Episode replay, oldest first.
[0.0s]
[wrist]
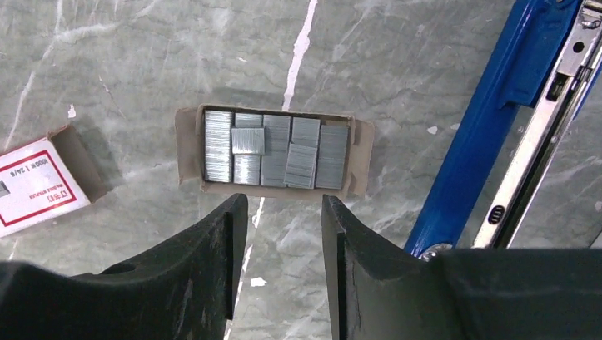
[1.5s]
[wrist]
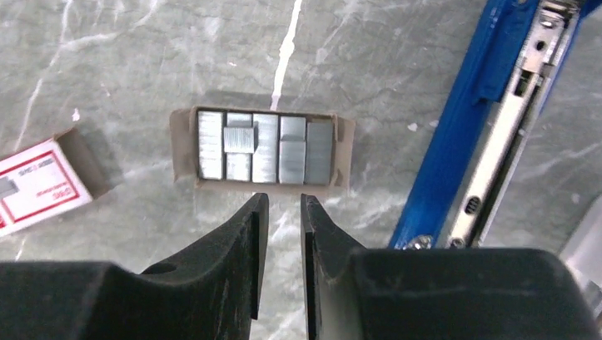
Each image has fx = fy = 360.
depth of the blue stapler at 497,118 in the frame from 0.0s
0.156 m
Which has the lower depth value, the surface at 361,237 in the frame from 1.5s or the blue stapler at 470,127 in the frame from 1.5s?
the blue stapler at 470,127 in the frame from 1.5s
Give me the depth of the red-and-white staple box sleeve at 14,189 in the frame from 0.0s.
0.170 m
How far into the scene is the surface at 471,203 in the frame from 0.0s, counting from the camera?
0.169 m
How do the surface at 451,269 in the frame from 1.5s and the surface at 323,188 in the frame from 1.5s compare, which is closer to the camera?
the surface at 451,269 in the frame from 1.5s
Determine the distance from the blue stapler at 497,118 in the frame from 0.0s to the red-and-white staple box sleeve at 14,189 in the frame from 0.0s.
0.225 m
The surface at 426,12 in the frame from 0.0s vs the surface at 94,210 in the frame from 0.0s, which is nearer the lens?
the surface at 426,12 in the frame from 0.0s
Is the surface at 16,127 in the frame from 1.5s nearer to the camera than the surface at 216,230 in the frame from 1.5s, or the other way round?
the surface at 216,230 in the frame from 1.5s
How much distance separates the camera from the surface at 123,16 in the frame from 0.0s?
0.158 m
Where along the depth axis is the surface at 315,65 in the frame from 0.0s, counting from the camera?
0.162 m
